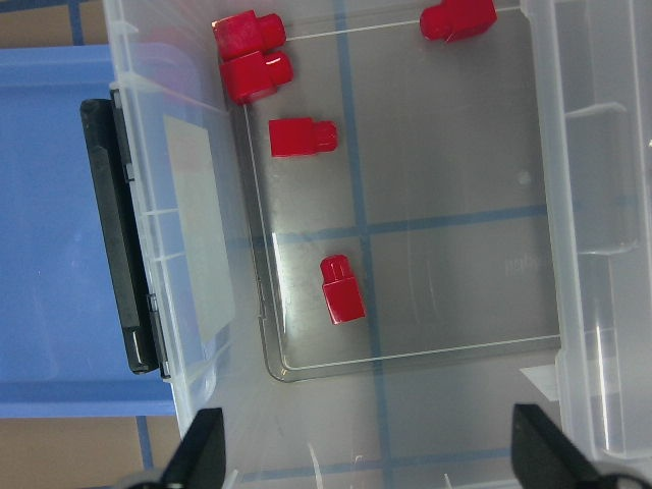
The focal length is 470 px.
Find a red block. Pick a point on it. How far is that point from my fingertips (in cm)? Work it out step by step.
Where the fingertips would meet: at (365, 415), depth ≈ 16.0 cm
Red block: at (451, 20), depth ≈ 39.3 cm
Ahead = object depth - fingertip depth = 39.3 - 16.0 = 23.3 cm
Right of the fingertips ≈ 9.0 cm
Down from the fingertips ≈ -24.5 cm
Total distance = sqrt(ahead^2 + right^2 + down^2) = sqrt(23.3^2 + 9.0^2 + (-24.5)^2) = 35.0 cm
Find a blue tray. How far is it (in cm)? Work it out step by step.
Location: (64, 367)
Edge pixels: (81, 47), (87, 415)
Size in the image = sqrt((87 - 81)^2 + (415 - 47)^2) = 368 px
Real size ≈ 33.6 cm
Distance = focal length * real size / size in the image = 470 * 33.6 / 368 = 42.9 cm
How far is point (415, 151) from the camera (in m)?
0.43
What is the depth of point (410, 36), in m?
0.42
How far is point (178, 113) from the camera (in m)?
0.32
